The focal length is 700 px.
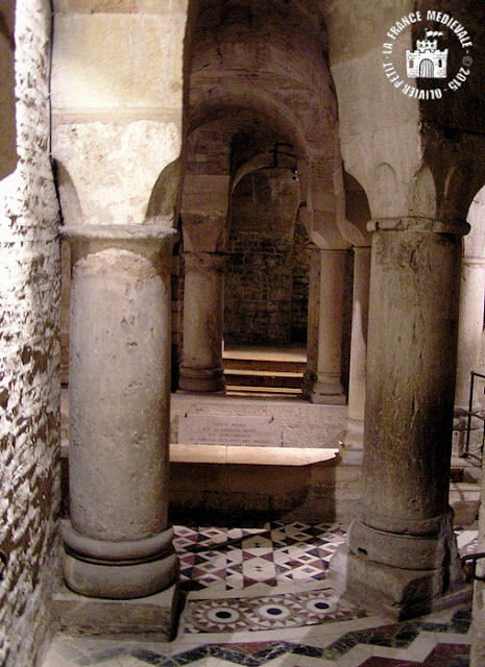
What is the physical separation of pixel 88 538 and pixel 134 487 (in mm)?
360

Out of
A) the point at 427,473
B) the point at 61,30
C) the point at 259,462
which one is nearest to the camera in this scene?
the point at 61,30

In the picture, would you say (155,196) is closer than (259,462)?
Yes

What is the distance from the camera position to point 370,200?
4020 millimetres

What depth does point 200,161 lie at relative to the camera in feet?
28.1

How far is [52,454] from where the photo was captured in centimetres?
358

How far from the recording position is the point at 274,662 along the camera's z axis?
11.1ft

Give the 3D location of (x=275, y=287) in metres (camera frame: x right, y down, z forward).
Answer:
(0.76, -1.05, 15.73)

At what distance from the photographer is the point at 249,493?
5.52 m

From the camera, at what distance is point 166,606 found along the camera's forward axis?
11.3ft

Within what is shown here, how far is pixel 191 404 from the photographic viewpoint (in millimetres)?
8336

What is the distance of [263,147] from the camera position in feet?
31.4

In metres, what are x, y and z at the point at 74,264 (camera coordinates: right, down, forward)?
(-0.85, -0.35, 3.52)

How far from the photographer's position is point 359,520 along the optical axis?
414 centimetres

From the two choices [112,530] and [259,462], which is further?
[259,462]

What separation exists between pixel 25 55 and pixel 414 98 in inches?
77.8

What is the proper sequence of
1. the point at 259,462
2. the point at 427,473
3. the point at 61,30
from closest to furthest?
1. the point at 61,30
2. the point at 427,473
3. the point at 259,462

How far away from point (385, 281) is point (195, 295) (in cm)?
536

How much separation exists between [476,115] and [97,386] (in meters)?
2.58

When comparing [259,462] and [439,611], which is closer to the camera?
[439,611]

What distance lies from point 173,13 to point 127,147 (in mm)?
671

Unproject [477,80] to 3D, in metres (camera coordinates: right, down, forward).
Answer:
(1.33, -1.43, 3.93)

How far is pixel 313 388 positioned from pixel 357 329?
2200 millimetres
